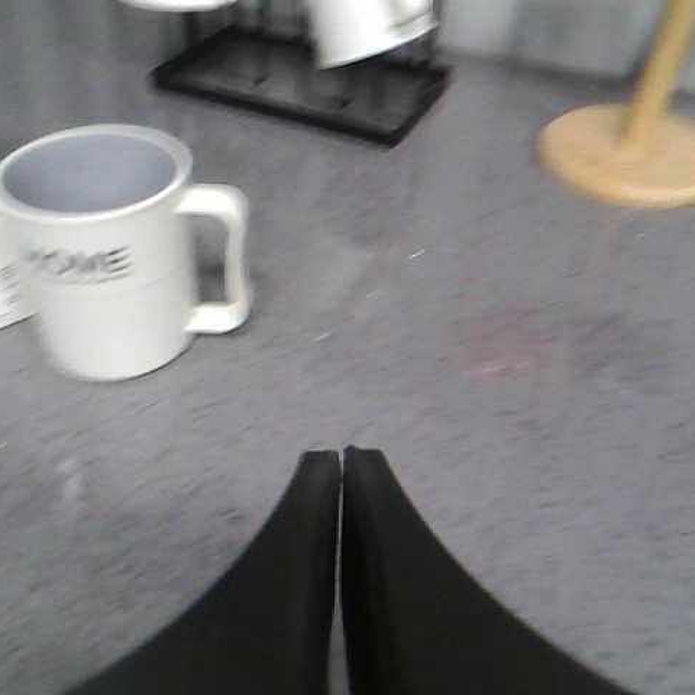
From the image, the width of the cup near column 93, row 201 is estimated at 103 mm.
